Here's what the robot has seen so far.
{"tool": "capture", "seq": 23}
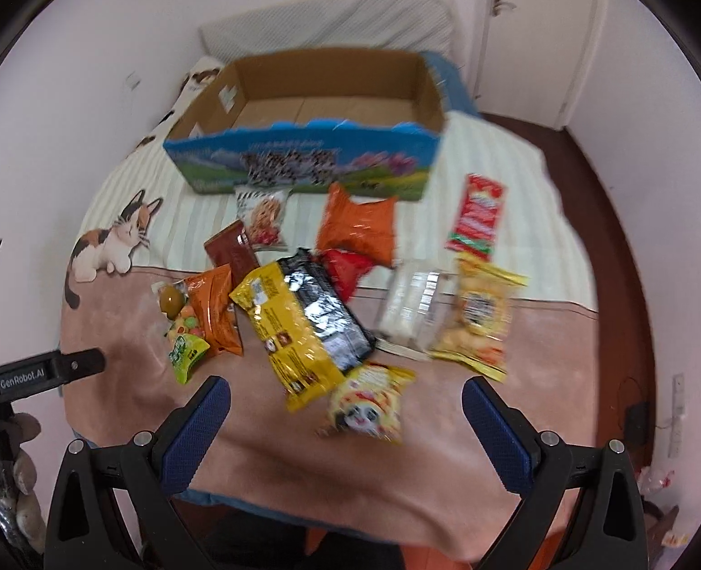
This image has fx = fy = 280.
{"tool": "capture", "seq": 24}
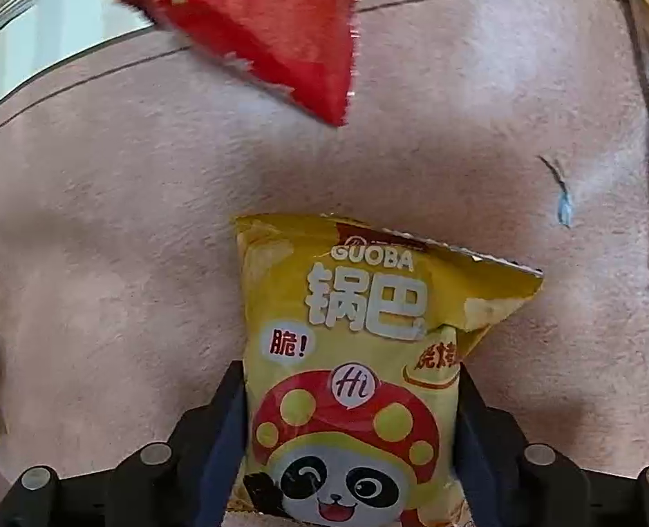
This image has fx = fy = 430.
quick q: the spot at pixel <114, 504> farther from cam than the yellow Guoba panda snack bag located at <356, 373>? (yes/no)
No.
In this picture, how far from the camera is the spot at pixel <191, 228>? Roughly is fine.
13 cm.
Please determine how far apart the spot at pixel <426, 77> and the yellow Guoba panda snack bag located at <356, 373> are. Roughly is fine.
8 cm.
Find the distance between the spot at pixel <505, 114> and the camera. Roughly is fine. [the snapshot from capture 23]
171 cm.
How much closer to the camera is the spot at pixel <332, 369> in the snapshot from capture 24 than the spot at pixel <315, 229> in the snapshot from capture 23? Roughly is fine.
27 cm.
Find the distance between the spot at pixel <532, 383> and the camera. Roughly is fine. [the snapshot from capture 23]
27 cm.
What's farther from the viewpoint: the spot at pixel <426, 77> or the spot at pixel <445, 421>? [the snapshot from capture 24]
The spot at pixel <426, 77>.
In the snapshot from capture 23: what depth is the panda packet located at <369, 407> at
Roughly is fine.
26 cm.
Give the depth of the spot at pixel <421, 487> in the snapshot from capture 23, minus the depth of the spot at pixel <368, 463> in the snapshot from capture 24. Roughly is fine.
13 cm.
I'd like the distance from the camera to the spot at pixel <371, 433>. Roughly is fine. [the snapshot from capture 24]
9 cm.
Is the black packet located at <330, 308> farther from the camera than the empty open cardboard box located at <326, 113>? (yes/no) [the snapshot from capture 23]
No.
